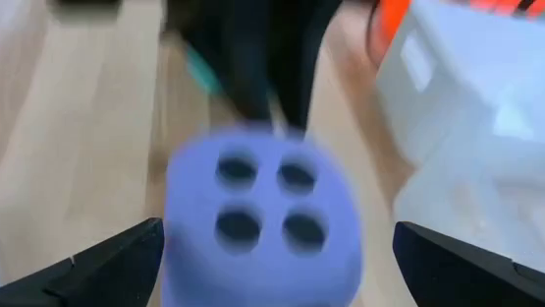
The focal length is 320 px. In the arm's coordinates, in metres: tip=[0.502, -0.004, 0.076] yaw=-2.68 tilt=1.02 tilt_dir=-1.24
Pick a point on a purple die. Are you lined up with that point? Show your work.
Purple die: pixel (262, 266)
Going straight down, the gripper lands at: (276, 242)
Offset right in the image ≈ -0.004 m
Offset up in the image ≈ -0.009 m
Image right, in the arm's axes = (cos(yaw), sin(yaw)) = (cos(-2.68), sin(-2.68)) = (-0.895, -0.445)
Image up, in the arm's axes = (-sin(yaw), cos(yaw)) = (0.445, -0.895)
Move = offset right * image right + offset up * image up = -0.004 * (-0.895, -0.445) + (-0.009) * (0.445, -0.895) = (0.000, 0.010) m
Goal = tip + move = (0.502, -0.004) + (0.000, 0.010) = (0.502, 0.006) m
Length of the move = sqrt(0.000^2 + 0.010^2) = 0.010 m
Lined up (within 0.02 m)? 0.010 < 0.02, so yes
